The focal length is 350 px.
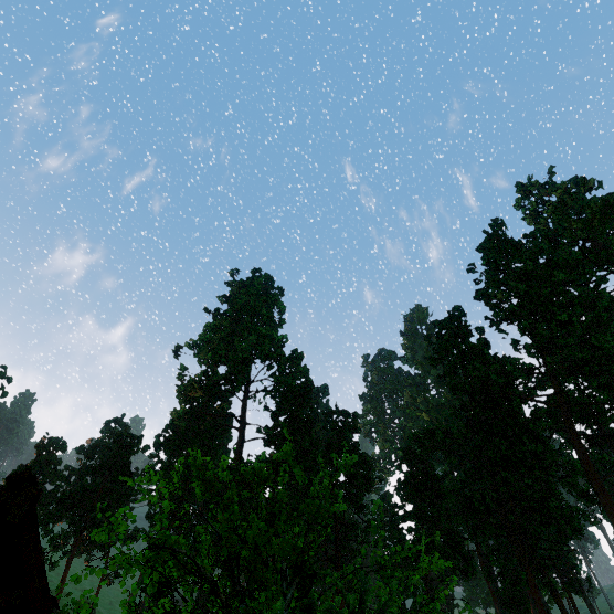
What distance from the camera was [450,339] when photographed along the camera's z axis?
1777 inches

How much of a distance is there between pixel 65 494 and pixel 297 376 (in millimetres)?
28569

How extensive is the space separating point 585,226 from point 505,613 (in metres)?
51.2

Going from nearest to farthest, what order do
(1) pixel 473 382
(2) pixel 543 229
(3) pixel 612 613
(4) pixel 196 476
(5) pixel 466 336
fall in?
(4) pixel 196 476 → (1) pixel 473 382 → (5) pixel 466 336 → (2) pixel 543 229 → (3) pixel 612 613

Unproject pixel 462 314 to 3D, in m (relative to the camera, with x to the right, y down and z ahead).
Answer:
(19.37, 1.02, 43.94)

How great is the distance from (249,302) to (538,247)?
133ft

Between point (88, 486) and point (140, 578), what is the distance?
14.1 m

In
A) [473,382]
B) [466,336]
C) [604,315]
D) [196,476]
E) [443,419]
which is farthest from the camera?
[443,419]

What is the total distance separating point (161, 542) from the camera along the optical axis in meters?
6.14

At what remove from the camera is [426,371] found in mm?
76981

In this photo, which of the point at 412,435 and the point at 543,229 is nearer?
the point at 412,435

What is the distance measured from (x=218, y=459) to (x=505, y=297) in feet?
150

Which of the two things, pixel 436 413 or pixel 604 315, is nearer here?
pixel 604 315

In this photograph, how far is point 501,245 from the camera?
41793mm

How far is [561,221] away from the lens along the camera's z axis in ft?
144

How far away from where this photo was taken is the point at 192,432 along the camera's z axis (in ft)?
173

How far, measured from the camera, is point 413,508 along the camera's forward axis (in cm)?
3626

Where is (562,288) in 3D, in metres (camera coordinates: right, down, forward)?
(24.01, -1.62, 33.11)

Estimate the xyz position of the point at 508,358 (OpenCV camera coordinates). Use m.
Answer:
(22.38, 5.80, 38.98)

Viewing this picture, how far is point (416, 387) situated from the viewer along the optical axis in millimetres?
76606

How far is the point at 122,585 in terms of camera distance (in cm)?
585

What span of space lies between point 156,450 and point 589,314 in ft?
177

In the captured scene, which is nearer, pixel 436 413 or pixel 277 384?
pixel 277 384
